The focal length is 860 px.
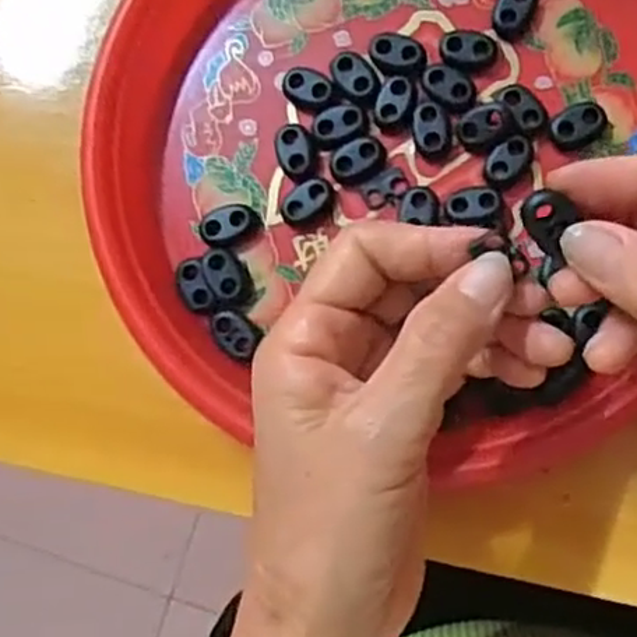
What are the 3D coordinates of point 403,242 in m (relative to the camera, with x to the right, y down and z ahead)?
(0.025, -0.022, 0.248)

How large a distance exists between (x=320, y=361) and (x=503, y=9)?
167mm

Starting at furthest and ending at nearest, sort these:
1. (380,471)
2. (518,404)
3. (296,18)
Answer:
(296,18)
(518,404)
(380,471)

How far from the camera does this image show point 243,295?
1.087 feet

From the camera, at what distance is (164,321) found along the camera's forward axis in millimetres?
319

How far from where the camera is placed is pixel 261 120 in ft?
1.109

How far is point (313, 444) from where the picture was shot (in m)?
0.232

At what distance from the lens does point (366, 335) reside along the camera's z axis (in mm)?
258

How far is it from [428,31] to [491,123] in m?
0.049

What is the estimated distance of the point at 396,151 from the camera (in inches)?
12.88

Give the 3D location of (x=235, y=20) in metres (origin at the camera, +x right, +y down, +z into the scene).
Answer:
(-0.033, -0.119, 0.339)

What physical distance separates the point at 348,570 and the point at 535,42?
0.691 ft

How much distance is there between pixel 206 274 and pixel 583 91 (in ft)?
0.524

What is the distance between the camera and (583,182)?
23.1cm

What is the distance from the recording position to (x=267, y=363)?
24.8cm

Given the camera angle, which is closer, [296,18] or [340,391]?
[340,391]

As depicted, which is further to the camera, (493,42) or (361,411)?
(493,42)

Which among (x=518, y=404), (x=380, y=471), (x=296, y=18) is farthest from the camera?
(x=296, y=18)

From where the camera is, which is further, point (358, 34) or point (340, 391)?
point (358, 34)

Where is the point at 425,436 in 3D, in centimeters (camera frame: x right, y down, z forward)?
(2.8, 3.1, 22.5)

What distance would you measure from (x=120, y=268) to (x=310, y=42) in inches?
4.55

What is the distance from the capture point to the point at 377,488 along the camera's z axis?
8.75 inches
